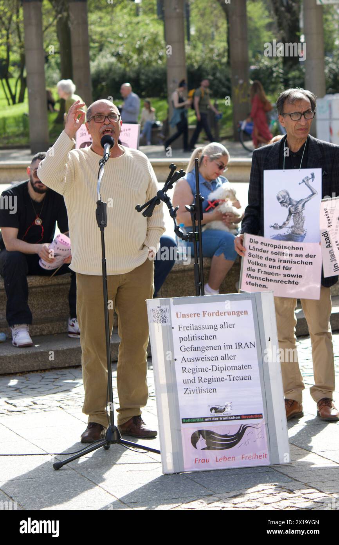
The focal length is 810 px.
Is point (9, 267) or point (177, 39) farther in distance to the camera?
point (177, 39)

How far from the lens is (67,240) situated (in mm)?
6543

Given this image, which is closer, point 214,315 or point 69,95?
point 214,315

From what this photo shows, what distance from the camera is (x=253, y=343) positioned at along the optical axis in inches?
171

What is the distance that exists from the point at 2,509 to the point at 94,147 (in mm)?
2112

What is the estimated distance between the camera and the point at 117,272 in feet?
15.8

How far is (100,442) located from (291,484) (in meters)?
1.18

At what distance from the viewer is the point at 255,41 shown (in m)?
55.4

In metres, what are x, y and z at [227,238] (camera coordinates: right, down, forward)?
(0.52, -0.31, 7.30)

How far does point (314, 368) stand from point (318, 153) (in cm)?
136

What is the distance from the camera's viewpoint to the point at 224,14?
41.5 meters

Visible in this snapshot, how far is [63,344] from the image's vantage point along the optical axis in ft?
22.3

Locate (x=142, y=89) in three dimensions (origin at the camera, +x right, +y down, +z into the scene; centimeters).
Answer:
(-116, -787, 3491)

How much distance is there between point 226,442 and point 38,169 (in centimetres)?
186

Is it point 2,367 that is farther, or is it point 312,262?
point 2,367

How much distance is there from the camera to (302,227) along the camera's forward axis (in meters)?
4.98

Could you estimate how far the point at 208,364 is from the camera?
430cm

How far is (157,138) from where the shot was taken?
26.4 m

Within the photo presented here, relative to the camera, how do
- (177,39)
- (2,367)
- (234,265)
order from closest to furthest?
1. (2,367)
2. (234,265)
3. (177,39)

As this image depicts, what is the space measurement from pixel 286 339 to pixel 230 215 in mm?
2214

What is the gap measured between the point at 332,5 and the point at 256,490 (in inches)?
1431

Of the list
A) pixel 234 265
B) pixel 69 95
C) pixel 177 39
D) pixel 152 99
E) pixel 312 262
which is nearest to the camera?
pixel 312 262

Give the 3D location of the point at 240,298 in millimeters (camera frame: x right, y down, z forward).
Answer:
(379, 138, 4297)
